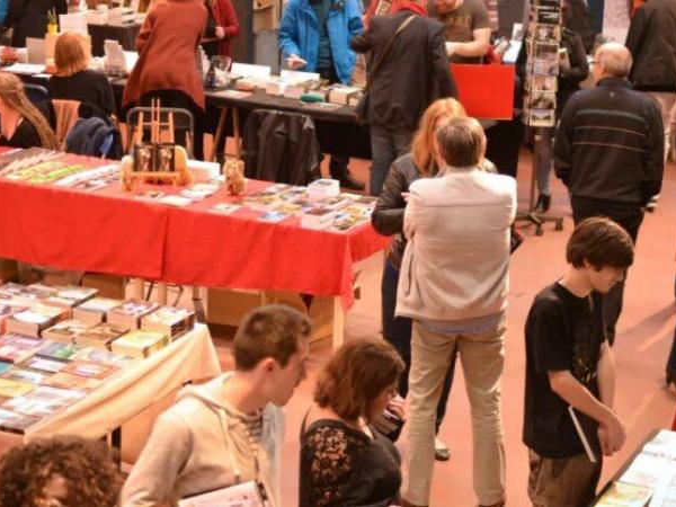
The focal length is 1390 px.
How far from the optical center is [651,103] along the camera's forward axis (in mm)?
6436

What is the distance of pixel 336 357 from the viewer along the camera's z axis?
351cm

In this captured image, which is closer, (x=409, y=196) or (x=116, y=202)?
(x=409, y=196)

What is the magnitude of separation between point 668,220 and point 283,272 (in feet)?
13.3

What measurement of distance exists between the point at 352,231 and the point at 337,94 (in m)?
3.15

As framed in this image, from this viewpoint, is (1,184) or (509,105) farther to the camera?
(509,105)

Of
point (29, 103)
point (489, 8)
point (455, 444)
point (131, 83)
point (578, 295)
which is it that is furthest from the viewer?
point (489, 8)

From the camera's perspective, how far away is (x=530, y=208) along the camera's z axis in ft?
30.7

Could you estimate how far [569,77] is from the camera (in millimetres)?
9292

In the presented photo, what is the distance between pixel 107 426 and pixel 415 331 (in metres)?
1.14

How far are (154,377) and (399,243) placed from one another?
109cm

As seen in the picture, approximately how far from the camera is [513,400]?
6212 mm

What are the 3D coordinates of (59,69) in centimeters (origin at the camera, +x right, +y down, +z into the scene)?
(-166, -109, 824)

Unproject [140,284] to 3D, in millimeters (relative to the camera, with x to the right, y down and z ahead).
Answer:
(-957, 150, 6713)

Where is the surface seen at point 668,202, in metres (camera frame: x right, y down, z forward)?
(2.38, -0.37, 9.99)

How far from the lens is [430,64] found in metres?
7.96

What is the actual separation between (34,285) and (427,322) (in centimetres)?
173

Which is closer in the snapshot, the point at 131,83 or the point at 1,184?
the point at 1,184

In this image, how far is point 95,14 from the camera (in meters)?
11.3

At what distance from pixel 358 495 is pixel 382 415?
0.47 m

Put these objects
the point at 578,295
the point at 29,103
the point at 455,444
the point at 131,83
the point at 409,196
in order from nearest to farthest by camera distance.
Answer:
the point at 578,295
the point at 409,196
the point at 455,444
the point at 29,103
the point at 131,83

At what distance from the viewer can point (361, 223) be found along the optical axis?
641cm

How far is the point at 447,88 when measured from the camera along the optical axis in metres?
8.02
